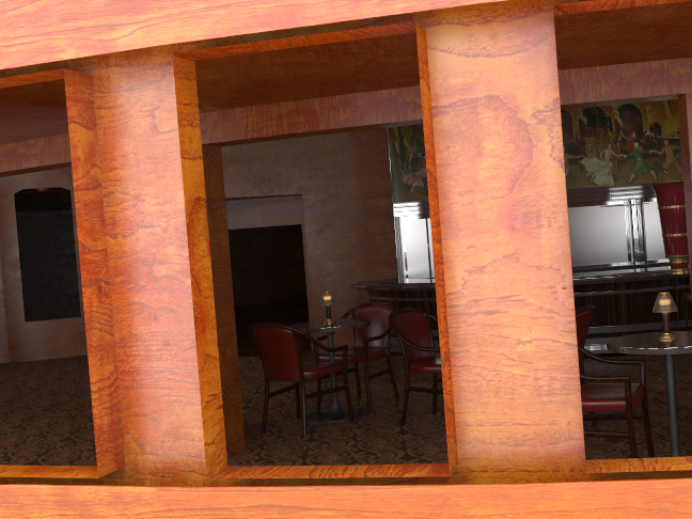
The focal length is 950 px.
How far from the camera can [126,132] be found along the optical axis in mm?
3464

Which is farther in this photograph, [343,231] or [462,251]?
[343,231]

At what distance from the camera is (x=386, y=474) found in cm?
308

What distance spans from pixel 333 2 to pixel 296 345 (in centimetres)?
402

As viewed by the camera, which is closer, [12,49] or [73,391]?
[12,49]

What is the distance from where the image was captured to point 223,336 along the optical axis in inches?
250

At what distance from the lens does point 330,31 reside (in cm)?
320

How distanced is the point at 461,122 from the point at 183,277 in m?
1.14

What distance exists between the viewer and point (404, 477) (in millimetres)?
3199

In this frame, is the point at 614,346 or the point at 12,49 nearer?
the point at 12,49

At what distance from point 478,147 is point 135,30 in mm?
1202

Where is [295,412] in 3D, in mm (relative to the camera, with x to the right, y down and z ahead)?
(-404, 1230, 7653)

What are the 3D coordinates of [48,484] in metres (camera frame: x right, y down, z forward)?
(-1.12, 0.85, 3.67)

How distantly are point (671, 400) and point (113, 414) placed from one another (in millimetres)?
2914

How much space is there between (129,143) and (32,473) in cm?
126

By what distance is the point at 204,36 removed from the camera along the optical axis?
3101 mm

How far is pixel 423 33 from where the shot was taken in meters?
3.06

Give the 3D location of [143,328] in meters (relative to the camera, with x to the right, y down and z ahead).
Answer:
(-0.73, 0.25, 3.48)

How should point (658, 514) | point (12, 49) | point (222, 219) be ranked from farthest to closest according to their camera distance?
1. point (222, 219)
2. point (12, 49)
3. point (658, 514)

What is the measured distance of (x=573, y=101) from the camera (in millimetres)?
5373

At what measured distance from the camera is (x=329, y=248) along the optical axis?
570 inches

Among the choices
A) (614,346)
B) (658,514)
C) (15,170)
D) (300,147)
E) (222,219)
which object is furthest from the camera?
(300,147)

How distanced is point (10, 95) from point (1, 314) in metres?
8.82
